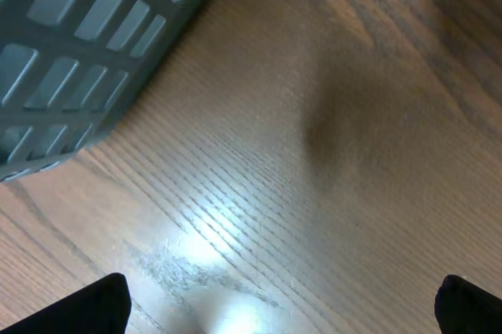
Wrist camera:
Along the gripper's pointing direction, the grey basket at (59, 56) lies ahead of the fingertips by 6.2 centimeters.
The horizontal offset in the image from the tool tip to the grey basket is 8.5 centimeters to the left.
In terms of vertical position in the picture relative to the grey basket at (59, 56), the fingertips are further down.
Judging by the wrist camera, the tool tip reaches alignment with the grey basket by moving up.
